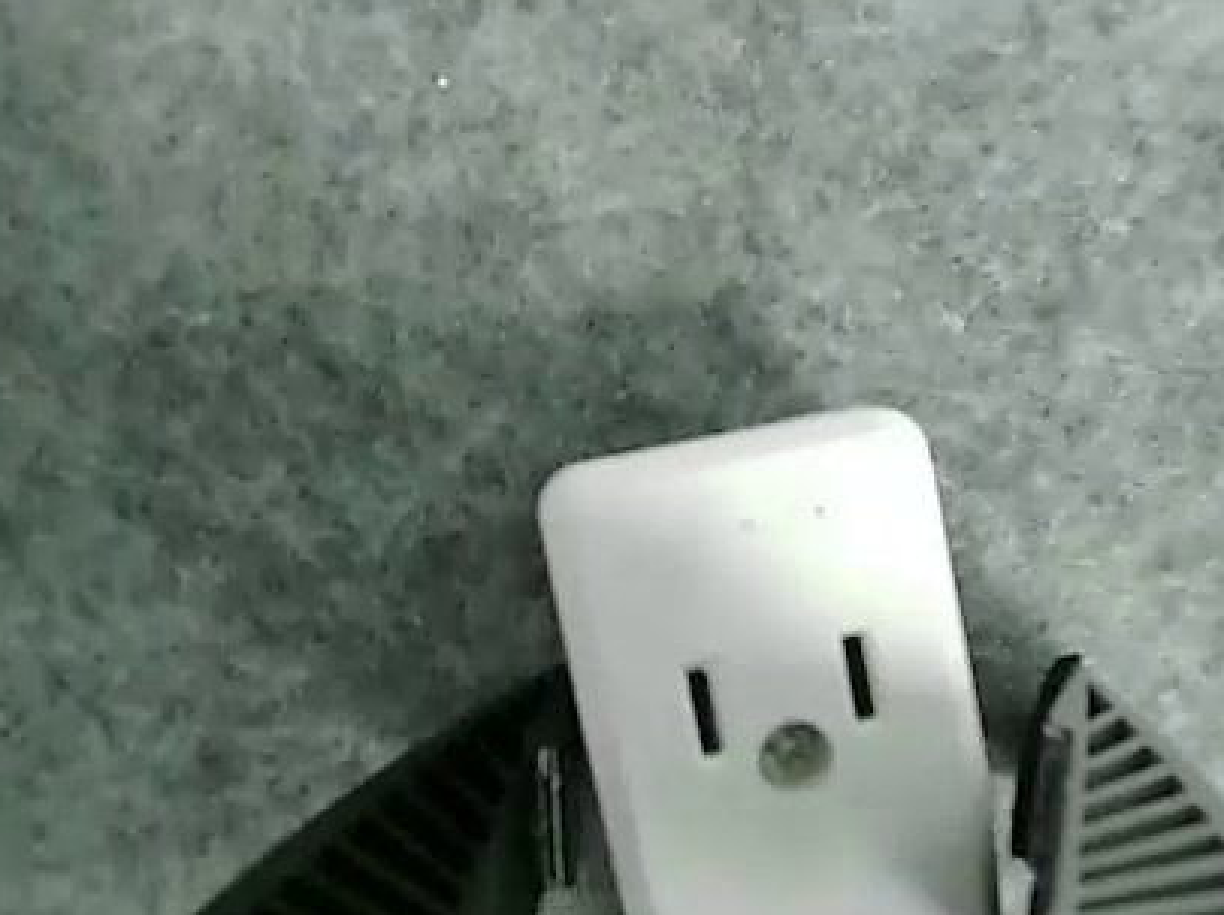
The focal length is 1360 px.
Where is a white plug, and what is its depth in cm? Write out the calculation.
Pixel: (754, 587)
Opposite edges: (605, 825), (982, 750)
Apparent size = sqrt((982 - 605)^2 + (825 - 750)^2) = 384 px
Actual size: about 2.7 cm
Distance = focal length * actual size / apparent size = 1360 * 2.7 / 384 = 9.6 cm
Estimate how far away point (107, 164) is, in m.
0.110
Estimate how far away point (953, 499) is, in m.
0.116
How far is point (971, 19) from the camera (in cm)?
11.5
